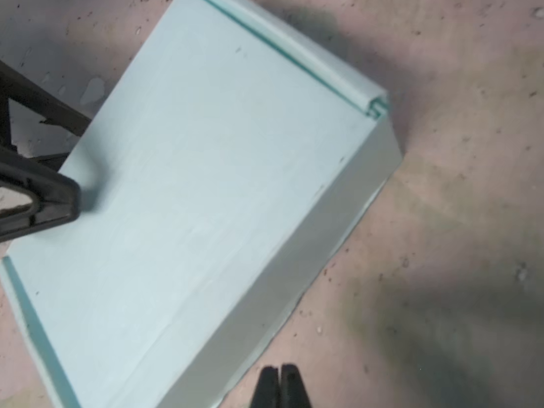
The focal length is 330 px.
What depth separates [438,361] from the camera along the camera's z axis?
118 millimetres

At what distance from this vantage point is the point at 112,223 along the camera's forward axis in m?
0.134

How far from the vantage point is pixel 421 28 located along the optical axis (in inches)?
5.39

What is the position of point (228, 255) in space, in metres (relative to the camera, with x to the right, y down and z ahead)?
(-0.014, 0.016, 0.110)

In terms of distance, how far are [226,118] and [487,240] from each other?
101 millimetres

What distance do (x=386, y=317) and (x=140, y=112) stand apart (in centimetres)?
12.3

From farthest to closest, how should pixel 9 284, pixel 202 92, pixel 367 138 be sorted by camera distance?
pixel 9 284 > pixel 202 92 > pixel 367 138

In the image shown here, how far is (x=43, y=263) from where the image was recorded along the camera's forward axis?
5.81 inches

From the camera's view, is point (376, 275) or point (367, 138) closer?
point (367, 138)

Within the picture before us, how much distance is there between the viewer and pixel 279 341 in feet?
0.466

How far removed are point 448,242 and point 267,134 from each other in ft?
0.246

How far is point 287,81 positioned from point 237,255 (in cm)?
5.7

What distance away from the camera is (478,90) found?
0.410ft

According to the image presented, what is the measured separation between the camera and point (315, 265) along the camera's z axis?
0.132m

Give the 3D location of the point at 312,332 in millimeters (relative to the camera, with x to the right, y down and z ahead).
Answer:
(16, 48, 137)

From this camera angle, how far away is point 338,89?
0.341 feet

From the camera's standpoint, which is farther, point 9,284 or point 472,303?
point 9,284

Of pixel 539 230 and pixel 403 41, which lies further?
pixel 403 41

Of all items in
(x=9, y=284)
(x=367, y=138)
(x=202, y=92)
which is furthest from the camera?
(x=9, y=284)

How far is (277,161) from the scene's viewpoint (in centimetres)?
10.9

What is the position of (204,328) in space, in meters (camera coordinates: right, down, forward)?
(-0.022, 0.037, 0.109)

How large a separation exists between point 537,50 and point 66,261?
0.199m

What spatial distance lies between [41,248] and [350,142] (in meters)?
0.140
